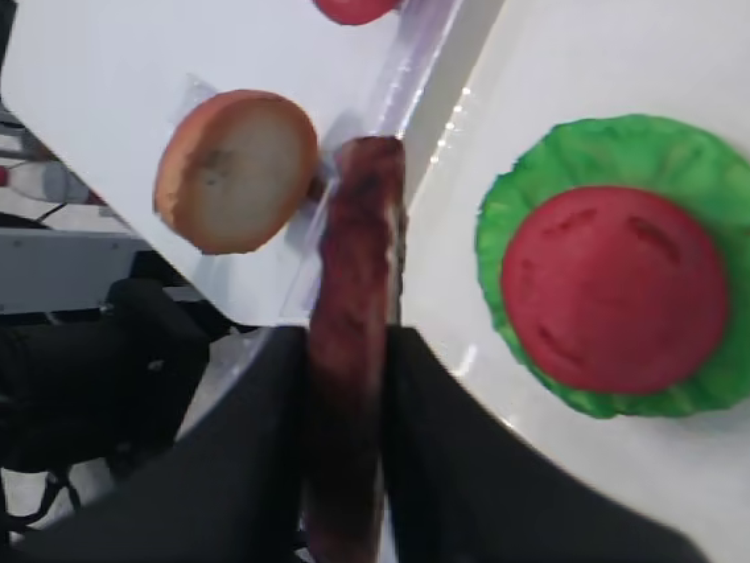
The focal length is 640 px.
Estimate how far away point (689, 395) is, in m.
0.24
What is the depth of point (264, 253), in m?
0.41
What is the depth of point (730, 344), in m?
0.23
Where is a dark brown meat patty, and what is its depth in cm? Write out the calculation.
Pixel: (355, 270)
Opposite edges: (308, 350), (386, 357)
Apparent size = √((386 − 308)² + (357 − 350)²) = 78 px
Real size ≈ 1.3 cm
Distance = focal length × real size ÷ apparent size = 640 × 1.3 ÷ 78 = 10.7 cm
